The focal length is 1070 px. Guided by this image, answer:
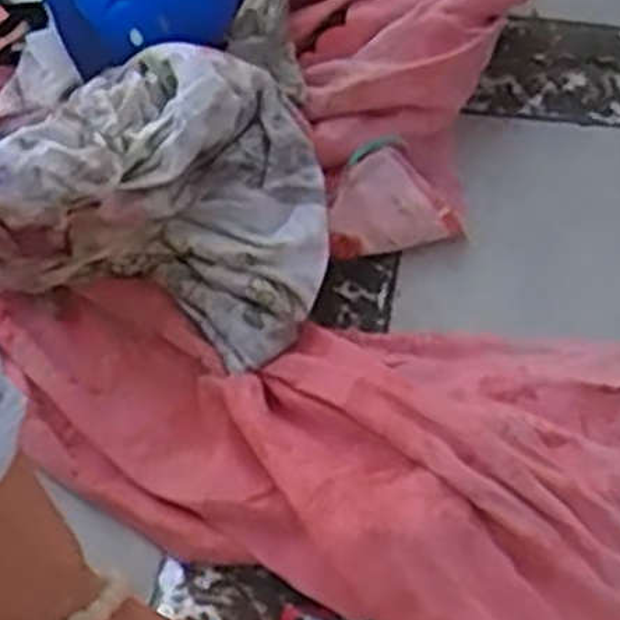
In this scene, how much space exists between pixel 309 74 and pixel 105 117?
0.20 meters

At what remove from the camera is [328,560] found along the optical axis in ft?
1.78

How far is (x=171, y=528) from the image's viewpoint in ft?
1.98

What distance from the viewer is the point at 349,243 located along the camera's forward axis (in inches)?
27.90

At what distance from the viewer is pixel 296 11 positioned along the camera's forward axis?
2.586 feet

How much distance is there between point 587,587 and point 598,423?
0.371ft

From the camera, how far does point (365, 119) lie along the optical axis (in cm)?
73.3

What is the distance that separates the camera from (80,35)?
65.1cm

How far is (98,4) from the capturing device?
2.148ft

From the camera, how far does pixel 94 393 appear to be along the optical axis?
646 mm

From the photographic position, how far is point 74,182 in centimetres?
56.6

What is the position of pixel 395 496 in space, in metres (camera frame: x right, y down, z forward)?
(0.044, 0.096, 0.556)

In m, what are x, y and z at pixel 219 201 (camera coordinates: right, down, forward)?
(-0.053, -0.064, 0.633)

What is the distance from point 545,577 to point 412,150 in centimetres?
32.3

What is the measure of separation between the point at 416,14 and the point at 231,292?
25.3 centimetres

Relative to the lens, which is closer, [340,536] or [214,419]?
[340,536]

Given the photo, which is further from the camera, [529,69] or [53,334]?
[529,69]

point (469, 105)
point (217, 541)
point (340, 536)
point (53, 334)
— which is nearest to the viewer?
point (340, 536)

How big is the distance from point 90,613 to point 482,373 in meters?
0.30

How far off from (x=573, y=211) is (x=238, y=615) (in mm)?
384

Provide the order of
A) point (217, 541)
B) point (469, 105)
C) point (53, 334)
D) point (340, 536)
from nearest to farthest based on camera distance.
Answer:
point (340, 536)
point (217, 541)
point (53, 334)
point (469, 105)

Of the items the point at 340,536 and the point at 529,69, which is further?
the point at 529,69

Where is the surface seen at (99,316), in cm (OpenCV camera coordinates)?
(-13.3, 0.4, 68.0)
